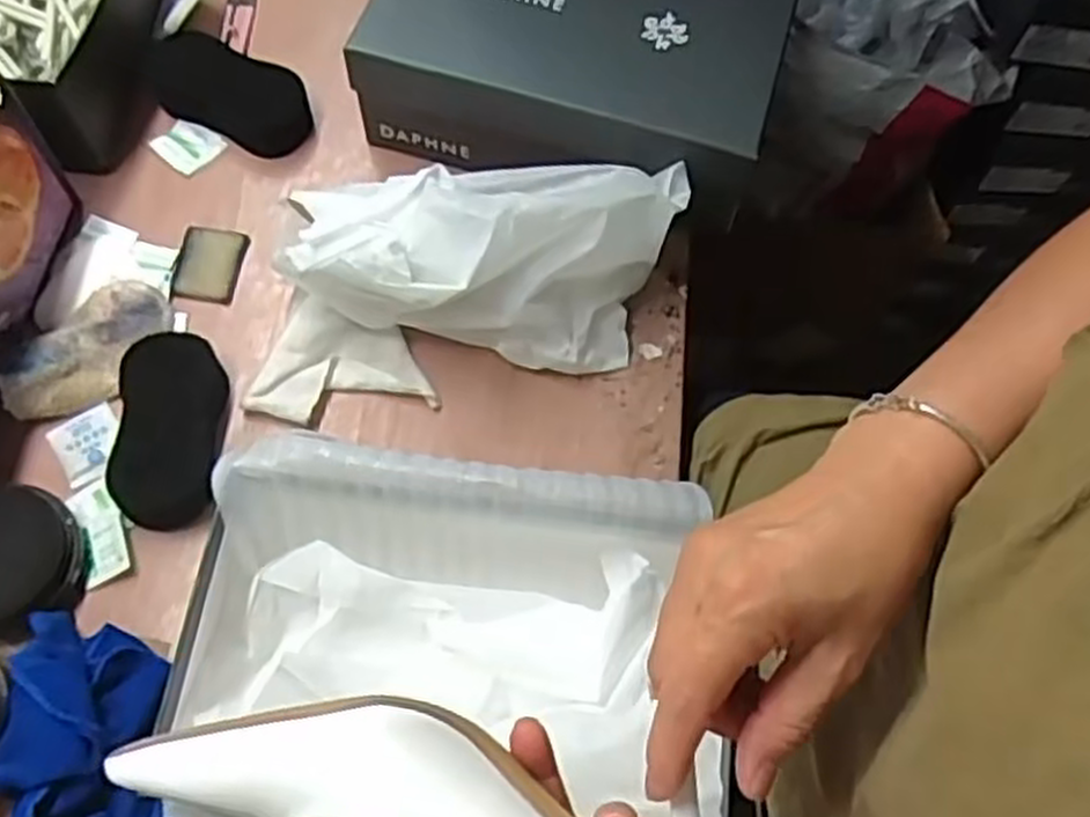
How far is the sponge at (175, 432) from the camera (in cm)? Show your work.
Edges: (184, 333), (158, 532)
True size across the line of sight ≈ 13.3 cm
Apparent size = √((184 - 158)² + (532 - 333)²) = 201 px
Focal length ≈ 930 px
Depth = focal length · true size / apparent size = 930 · 13.3 / 201 = 61.5 cm
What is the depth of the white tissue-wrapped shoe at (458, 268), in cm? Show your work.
Edges: (277, 265), (657, 260)
True size across the line of sight ≈ 26.4 cm
Apparent size = √((657 - 277)² + (265 - 260)²) = 380 px
Depth = focal length · true size / apparent size = 930 · 26.4 / 380 = 64.6 cm
